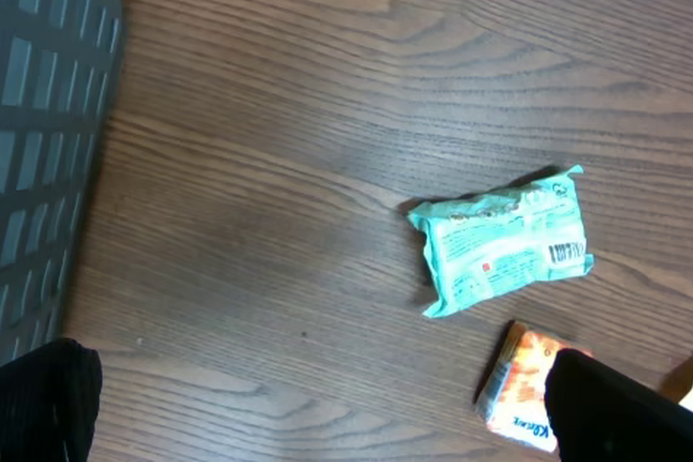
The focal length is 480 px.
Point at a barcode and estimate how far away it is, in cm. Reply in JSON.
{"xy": [565, 252], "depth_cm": 31.9}
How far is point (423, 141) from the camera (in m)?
0.329
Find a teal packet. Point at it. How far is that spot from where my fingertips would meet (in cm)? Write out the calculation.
Where the fingertips would meet: pixel (317, 368), depth ≈ 9.5 cm
Teal packet: pixel (506, 237), depth ≈ 31.1 cm
Forward = object depth - fingertip depth = 31.1 - 9.5 = 21.6 cm
Right of the fingertips ≈ 12.2 cm
Down from the fingertips ≈ -0.9 cm
Total distance = √(forward² + right² + down²) = √(21.6² + 12.2² + (-0.9)²) = 24.8 cm
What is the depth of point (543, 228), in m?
0.313
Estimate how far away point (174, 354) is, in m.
0.342
